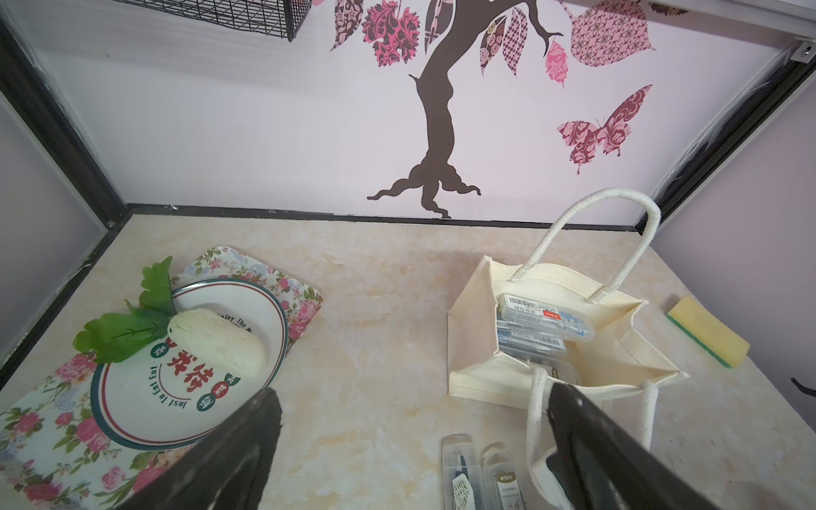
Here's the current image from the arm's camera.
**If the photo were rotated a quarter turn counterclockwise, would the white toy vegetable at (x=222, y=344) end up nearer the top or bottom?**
Bottom

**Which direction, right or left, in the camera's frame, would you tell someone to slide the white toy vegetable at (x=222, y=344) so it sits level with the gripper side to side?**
Right

